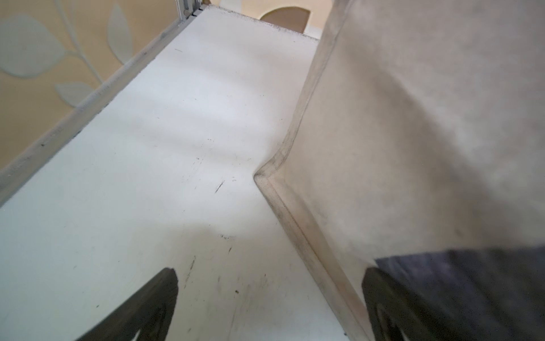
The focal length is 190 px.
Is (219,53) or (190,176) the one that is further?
(219,53)

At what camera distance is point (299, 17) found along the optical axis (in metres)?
0.38

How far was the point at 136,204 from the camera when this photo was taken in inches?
6.29

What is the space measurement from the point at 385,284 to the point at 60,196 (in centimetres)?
23.2

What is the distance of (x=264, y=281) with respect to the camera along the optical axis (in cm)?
14.7

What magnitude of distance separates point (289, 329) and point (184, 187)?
135mm

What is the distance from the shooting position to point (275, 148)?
215mm

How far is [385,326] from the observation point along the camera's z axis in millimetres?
79

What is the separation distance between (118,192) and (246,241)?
0.12m

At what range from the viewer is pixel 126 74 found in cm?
30.0

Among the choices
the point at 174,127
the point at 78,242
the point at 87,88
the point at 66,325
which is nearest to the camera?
the point at 66,325

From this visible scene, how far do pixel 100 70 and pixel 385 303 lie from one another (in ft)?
1.28

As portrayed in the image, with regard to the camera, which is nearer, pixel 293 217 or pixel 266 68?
pixel 293 217

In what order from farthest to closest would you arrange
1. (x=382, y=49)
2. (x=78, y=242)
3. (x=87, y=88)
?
(x=87, y=88)
(x=78, y=242)
(x=382, y=49)

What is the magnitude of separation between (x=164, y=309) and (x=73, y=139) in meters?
0.19

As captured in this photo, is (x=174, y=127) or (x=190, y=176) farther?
(x=174, y=127)

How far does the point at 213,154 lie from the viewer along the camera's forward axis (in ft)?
0.65

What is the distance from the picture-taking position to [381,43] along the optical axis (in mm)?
61

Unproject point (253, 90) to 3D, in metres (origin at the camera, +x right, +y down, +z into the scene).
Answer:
(-0.026, -0.102, 0.261)

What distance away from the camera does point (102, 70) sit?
0.885 feet

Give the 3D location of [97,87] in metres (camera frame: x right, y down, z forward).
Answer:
(-0.249, -0.110, 0.270)

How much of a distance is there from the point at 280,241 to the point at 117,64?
344 mm

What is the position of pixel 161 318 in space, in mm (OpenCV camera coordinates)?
(-47, 58, 80)
